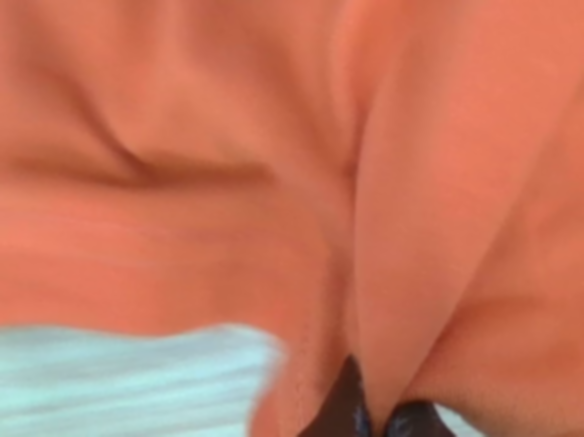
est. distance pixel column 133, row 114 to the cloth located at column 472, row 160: 7.7 cm
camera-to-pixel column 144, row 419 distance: 20.7 cm
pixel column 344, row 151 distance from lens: 18.0 cm
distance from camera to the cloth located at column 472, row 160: 16.4 cm
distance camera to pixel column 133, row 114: 18.7 cm
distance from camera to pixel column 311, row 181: 18.1 cm
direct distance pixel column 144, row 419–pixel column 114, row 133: 7.3 cm
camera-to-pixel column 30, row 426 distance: 21.1 cm
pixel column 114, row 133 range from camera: 19.0 cm
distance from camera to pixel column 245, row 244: 19.1 cm
